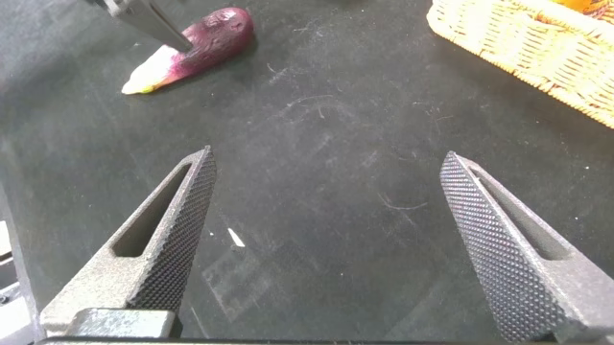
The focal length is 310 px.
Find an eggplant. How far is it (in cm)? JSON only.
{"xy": [221, 36], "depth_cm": 32.2}
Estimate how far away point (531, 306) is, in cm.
7.9
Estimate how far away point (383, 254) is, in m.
0.234
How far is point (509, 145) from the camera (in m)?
0.240
